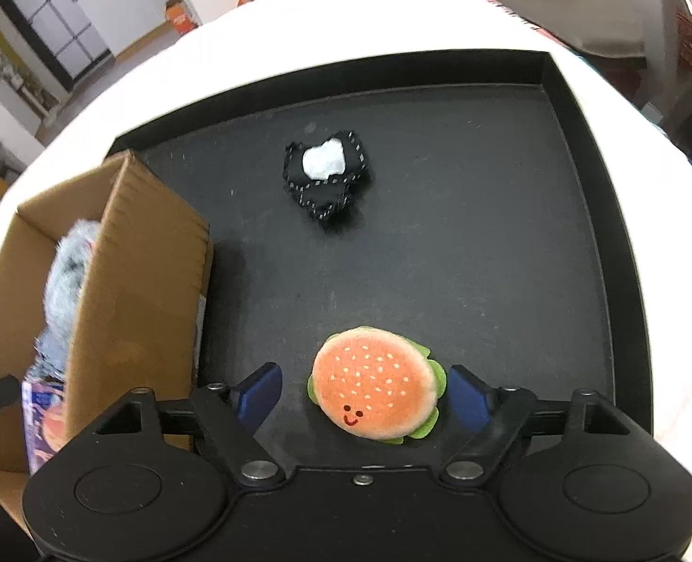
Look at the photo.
> Please compare the soft orange burger toy located at column 375, row 389 and the black cloth heart located at column 327, row 177 and say which is nearer to the camera.
the soft orange burger toy
> Depth reading at the black tray located at column 583, row 131 (mm)?
about 162 mm
> Who's farther from the camera here, point column 362, row 357 or point column 292, row 460?
point column 292, row 460
> From the camera's point of view, is point column 415, row 366 or point column 380, row 138 farther away?
point column 380, row 138
> Next: depth of point column 504, row 61 minus depth of point column 87, row 303. [mm]
about 87 mm
> Tell me the distance from the viewpoint to point column 99, row 239. [mm]
about 120 mm
> How far do you reckon the black tray located at column 583, row 131 is from point column 99, row 239 (mm)?
about 261 mm
